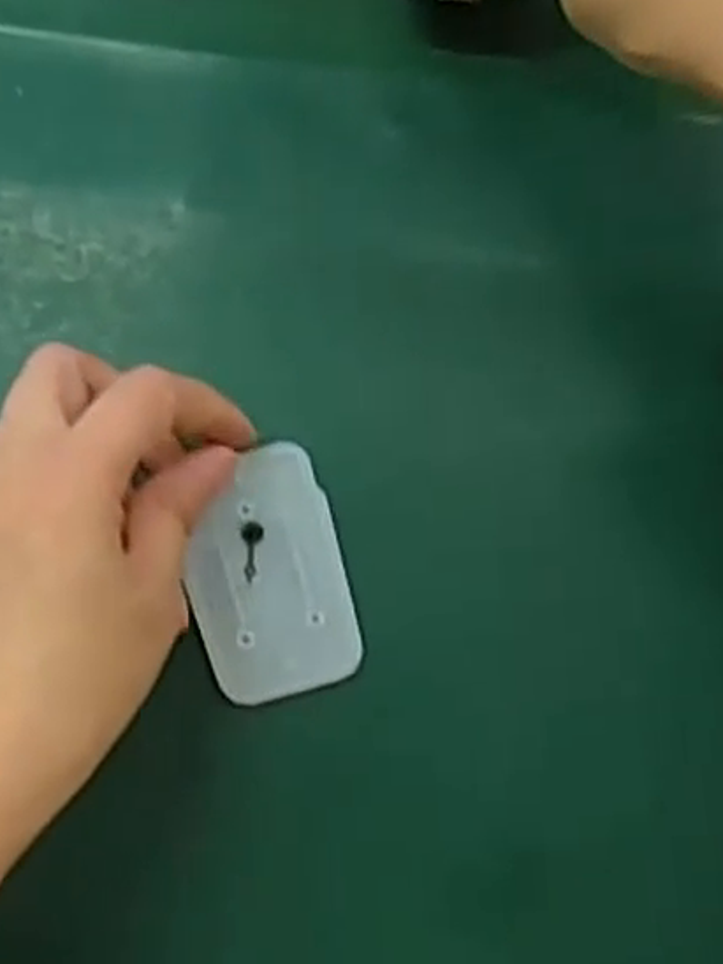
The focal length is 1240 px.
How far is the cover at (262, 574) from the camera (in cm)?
35.6
